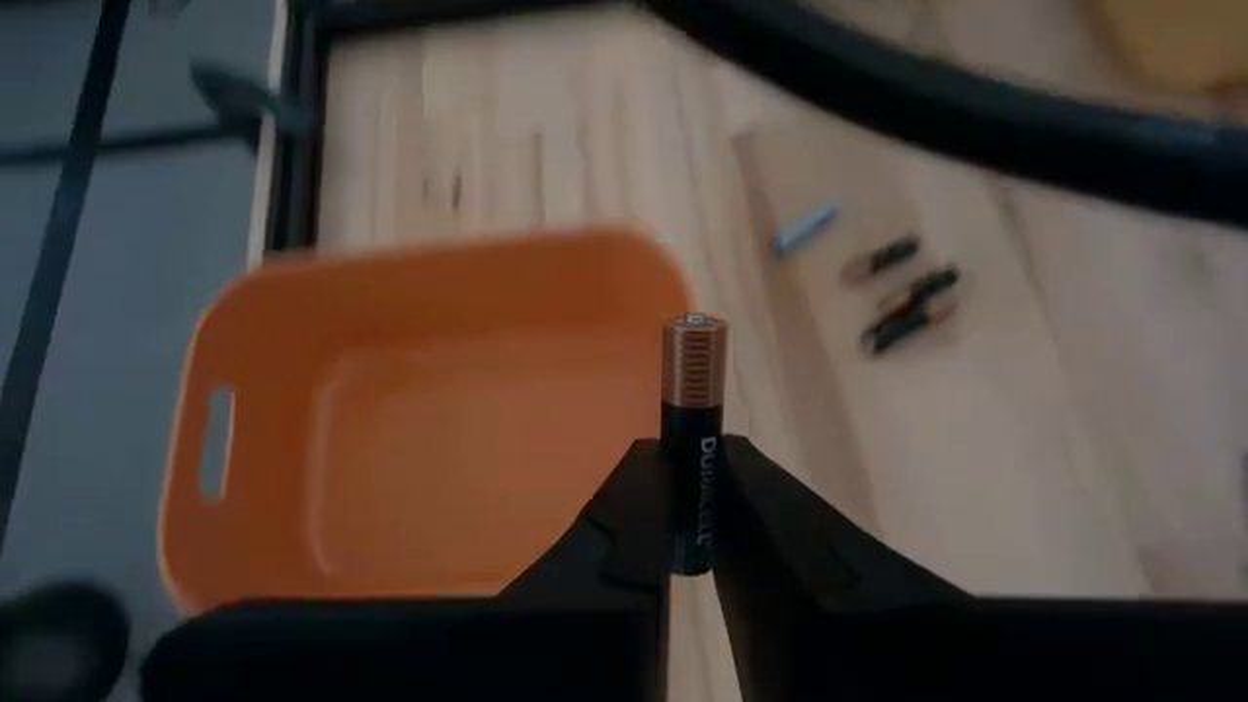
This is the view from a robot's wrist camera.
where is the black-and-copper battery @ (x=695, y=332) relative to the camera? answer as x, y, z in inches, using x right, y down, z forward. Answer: (0.4, -0.1, 3.7)
